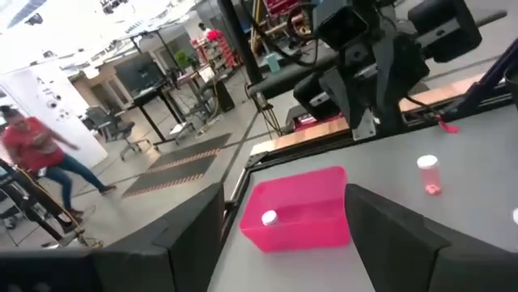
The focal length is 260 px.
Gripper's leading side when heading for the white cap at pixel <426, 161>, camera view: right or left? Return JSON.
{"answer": "right"}
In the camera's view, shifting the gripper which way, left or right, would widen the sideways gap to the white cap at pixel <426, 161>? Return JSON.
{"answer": "left"}
